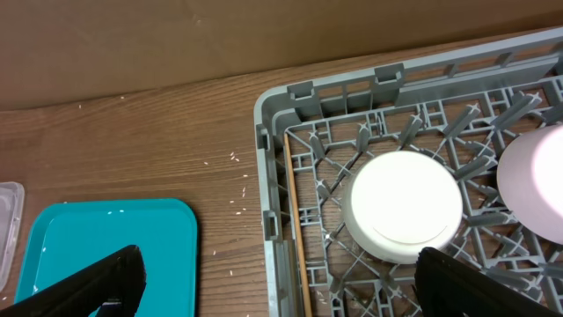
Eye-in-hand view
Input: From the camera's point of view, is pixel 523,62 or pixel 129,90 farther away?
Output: pixel 129,90
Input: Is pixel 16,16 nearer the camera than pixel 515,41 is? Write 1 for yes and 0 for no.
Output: 0
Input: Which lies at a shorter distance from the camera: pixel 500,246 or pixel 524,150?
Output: pixel 524,150
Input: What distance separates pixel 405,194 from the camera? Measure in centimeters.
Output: 26.6
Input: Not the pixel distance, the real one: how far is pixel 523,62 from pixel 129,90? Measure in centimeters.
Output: 56.5
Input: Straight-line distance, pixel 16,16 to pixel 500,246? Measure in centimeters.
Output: 61.2
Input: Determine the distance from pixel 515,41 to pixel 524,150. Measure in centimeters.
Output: 10.4
